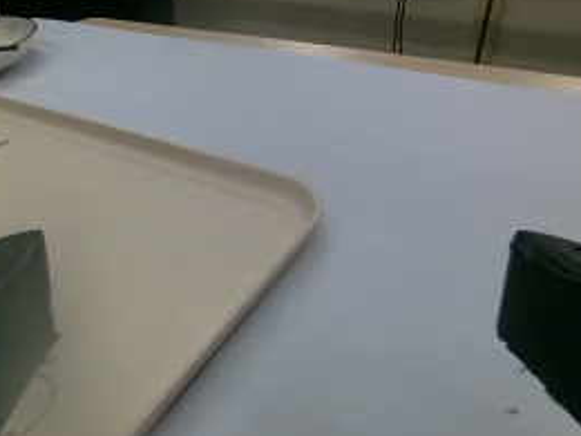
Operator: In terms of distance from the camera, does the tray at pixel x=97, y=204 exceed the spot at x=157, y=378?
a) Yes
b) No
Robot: a
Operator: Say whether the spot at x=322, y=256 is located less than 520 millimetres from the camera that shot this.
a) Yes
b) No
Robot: a
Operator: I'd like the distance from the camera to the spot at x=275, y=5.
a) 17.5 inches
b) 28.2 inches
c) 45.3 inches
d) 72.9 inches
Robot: d
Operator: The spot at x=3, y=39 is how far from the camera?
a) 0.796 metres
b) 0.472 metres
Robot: b
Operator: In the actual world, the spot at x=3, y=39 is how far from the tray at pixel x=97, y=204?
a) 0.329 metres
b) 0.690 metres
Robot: a
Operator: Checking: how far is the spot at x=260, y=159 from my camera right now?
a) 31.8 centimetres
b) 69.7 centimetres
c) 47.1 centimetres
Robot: a
